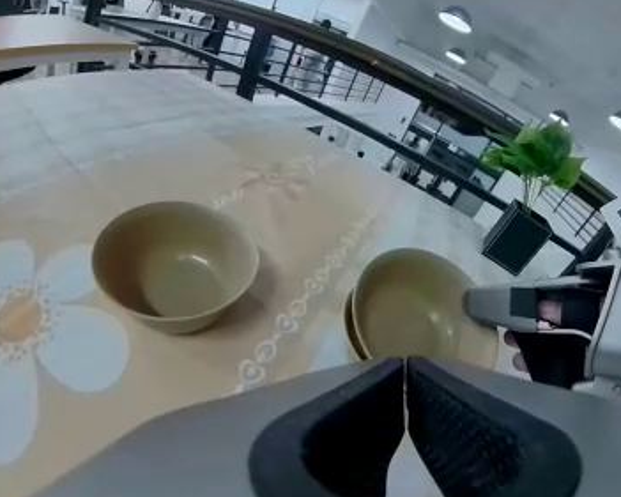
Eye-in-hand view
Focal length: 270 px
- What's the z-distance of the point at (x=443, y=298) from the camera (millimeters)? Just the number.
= 200
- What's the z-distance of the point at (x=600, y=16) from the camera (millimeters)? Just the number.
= 1266
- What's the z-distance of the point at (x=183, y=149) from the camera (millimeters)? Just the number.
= 406
